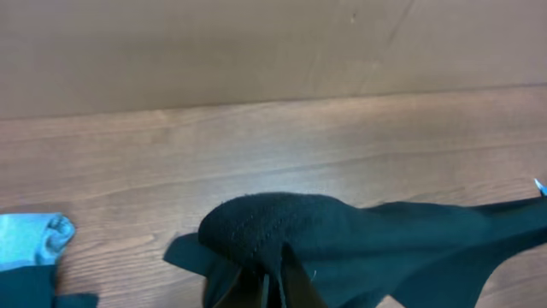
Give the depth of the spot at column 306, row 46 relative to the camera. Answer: 502 millimetres
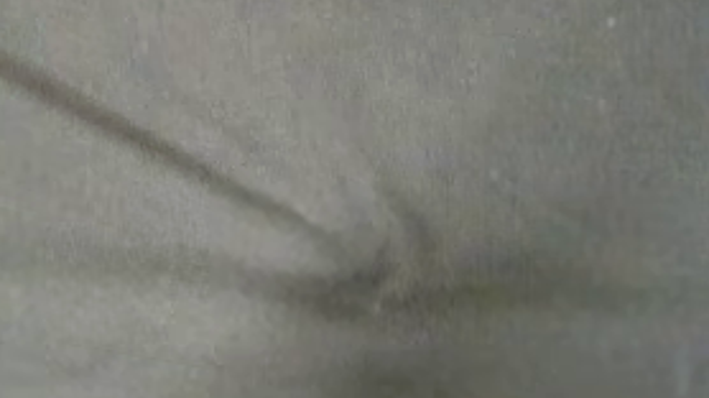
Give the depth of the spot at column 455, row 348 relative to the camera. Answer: 242 millimetres
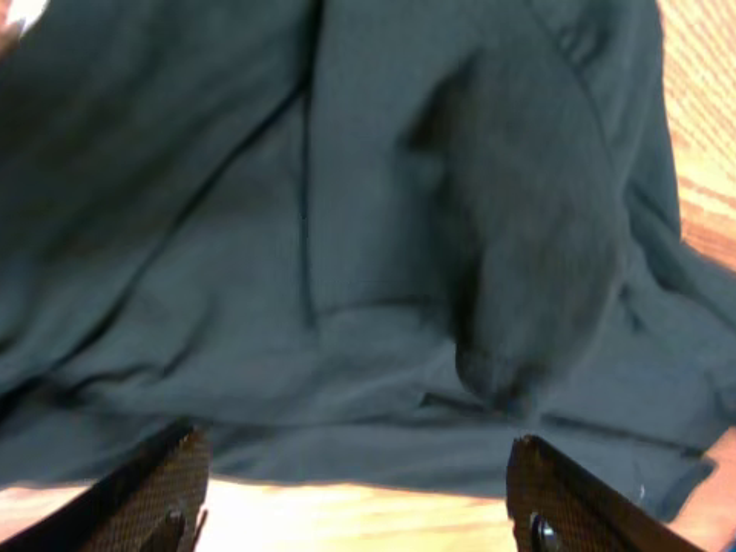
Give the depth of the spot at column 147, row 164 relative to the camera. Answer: 182 millimetres
